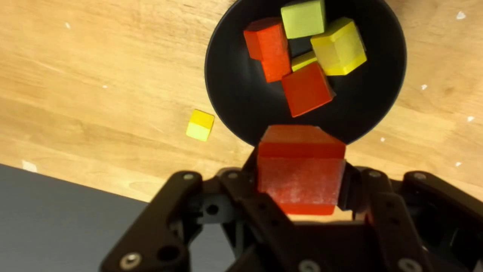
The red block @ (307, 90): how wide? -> 0.044 metres
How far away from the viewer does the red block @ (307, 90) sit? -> 0.276 metres
